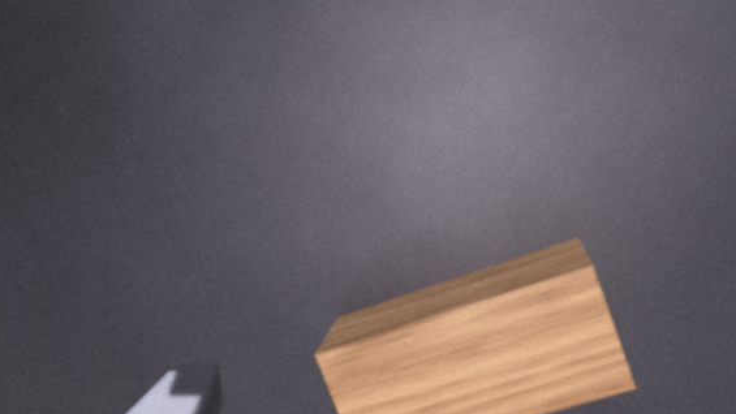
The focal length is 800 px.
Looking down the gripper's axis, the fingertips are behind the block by 5.5 centimetres.
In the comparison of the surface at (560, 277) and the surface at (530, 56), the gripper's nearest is the surface at (560, 277).
